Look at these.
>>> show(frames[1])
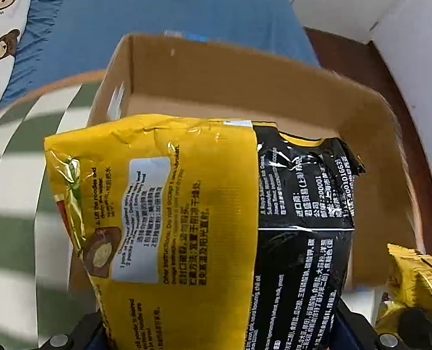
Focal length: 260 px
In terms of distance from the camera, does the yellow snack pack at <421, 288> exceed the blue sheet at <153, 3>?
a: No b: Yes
a
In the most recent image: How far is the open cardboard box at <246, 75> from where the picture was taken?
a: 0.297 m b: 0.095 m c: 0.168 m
a
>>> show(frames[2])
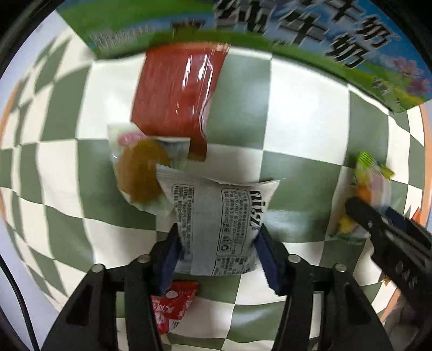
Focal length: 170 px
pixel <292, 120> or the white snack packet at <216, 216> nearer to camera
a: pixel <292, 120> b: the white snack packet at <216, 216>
b
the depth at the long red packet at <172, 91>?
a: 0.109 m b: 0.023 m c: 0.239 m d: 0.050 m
a
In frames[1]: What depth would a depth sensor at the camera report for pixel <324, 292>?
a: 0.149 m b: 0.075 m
b
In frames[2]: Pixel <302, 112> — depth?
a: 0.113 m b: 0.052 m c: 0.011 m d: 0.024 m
a
